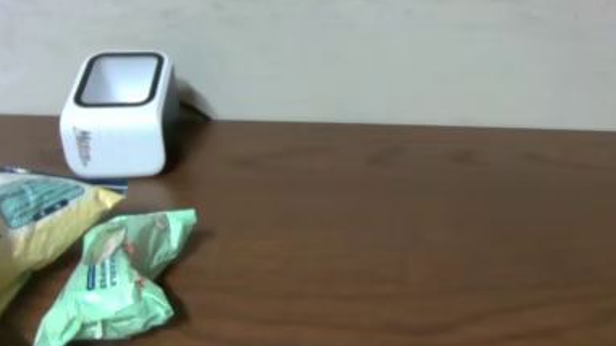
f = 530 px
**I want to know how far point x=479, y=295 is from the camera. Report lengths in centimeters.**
34.2

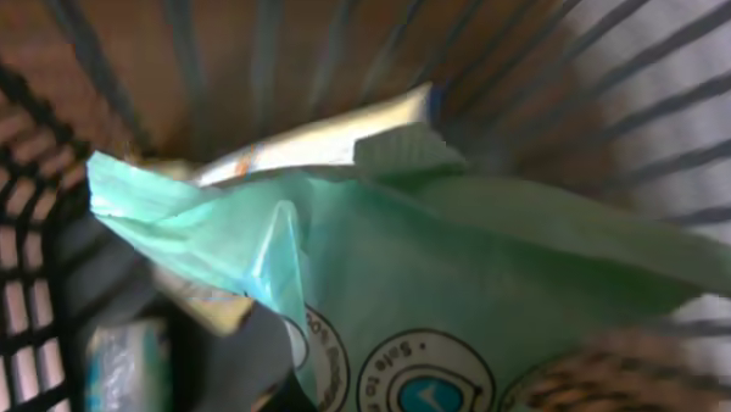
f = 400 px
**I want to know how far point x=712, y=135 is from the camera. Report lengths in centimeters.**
21.9

